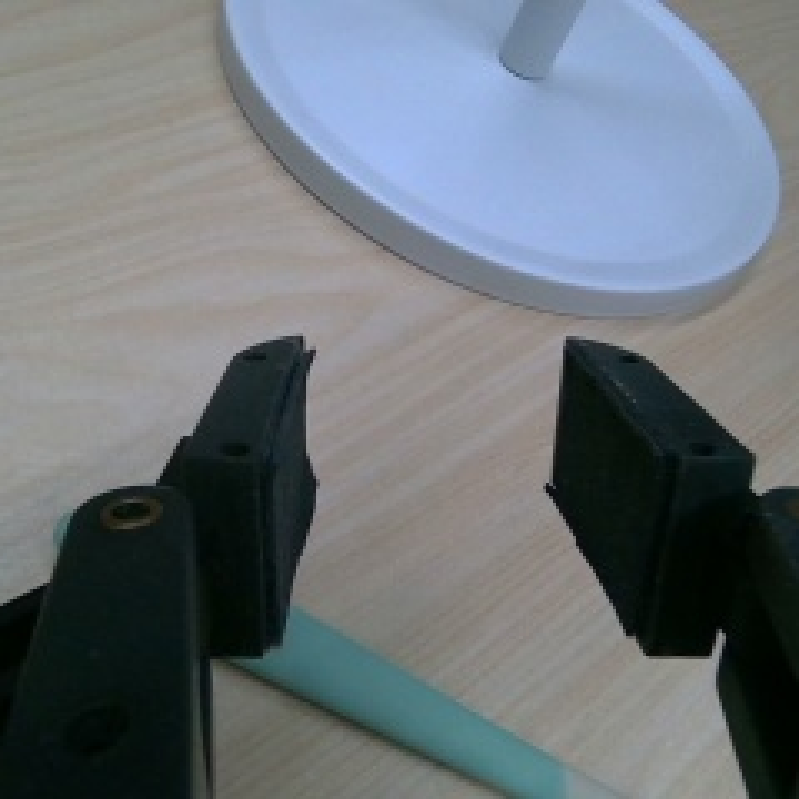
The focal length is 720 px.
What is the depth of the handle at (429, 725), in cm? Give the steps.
True size: about 1.1 cm
Edges: (417, 751), (445, 694)
Apparent size = sqrt((445 - 417)^2 + (751 - 694)^2) = 64 px
Depth = focal length * true size / apparent size = 720 * 1.1 / 64 = 12.4 cm
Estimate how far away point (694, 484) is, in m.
0.078
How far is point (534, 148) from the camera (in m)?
0.232
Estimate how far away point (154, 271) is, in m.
0.177
